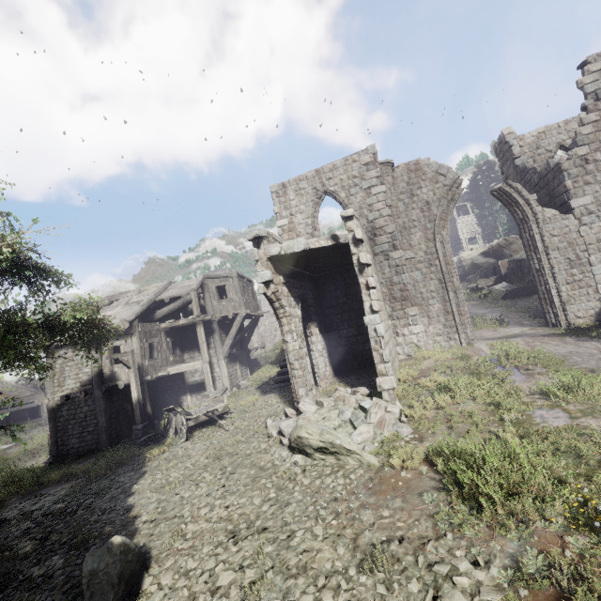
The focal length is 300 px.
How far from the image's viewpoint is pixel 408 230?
14906 millimetres

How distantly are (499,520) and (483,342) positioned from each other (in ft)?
34.3

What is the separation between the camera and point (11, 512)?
9.88 metres

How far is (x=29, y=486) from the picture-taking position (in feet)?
38.4

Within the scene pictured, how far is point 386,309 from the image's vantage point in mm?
14352

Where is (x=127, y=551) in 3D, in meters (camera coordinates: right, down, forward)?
(-2.82, 4.09, 4.89)

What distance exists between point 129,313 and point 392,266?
13.9m

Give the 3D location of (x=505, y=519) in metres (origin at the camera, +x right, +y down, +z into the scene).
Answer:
(2.85, 3.04, 4.17)

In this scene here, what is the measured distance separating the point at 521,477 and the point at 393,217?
12.2 metres

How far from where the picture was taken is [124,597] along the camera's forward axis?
15.4ft

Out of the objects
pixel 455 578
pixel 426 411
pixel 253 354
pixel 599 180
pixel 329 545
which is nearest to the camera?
pixel 455 578

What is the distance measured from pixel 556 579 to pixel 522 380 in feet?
20.4

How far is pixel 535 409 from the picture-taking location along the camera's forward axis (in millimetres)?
7000

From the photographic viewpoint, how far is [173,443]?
39.5 ft

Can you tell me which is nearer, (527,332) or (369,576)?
(369,576)

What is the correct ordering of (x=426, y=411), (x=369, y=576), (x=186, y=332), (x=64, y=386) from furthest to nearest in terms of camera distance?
(x=186, y=332)
(x=64, y=386)
(x=426, y=411)
(x=369, y=576)

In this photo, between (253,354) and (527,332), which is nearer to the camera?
(527,332)

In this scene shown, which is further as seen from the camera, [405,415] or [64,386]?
[64,386]

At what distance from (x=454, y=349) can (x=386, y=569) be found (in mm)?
11334

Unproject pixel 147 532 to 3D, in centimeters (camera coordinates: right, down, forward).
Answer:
(-325, 495, 639)

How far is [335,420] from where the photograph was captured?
8469mm

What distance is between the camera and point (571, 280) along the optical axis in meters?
12.7

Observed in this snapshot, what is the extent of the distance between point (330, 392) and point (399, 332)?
4624mm
